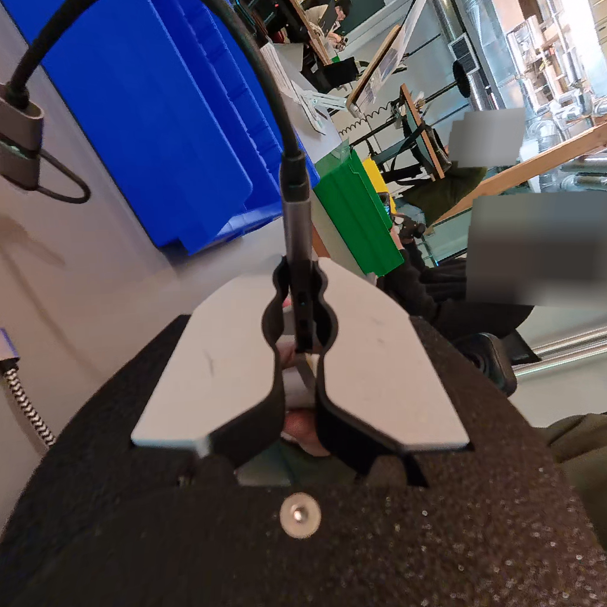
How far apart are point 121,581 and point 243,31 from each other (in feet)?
0.331

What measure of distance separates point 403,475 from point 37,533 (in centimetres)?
5.8

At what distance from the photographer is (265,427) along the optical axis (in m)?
0.072

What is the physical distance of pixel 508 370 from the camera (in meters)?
0.224

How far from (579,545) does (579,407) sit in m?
4.007

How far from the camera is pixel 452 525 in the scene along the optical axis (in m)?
0.050

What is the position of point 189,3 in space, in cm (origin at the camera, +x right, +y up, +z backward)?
(-12.9, 33.8, -35.6)

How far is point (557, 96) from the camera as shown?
4.081 meters

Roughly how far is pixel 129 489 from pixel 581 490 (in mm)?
398

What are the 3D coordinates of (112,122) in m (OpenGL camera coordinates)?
(-0.135, 0.129, -0.228)

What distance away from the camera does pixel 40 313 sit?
0.174 metres

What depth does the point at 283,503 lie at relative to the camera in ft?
0.171

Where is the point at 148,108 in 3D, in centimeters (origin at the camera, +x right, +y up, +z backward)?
(-10.3, 13.0, -21.3)

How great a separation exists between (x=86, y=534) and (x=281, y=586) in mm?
31

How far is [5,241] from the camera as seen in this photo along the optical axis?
0.171m

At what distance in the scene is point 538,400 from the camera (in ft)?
11.129

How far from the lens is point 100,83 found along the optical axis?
21.8 cm
